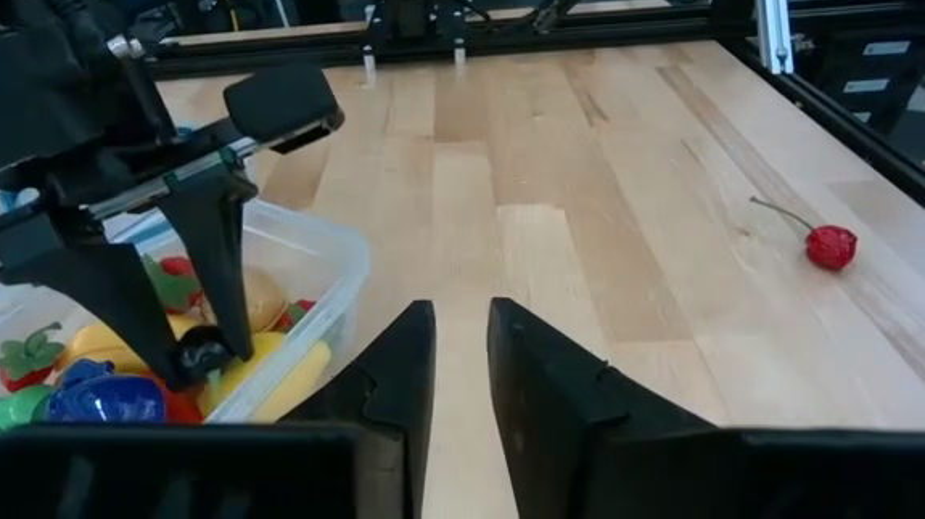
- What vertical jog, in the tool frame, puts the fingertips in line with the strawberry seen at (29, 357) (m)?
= 0.085 down
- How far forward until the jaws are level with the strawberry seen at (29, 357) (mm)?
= 116
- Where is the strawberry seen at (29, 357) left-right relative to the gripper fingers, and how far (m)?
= 0.196 left
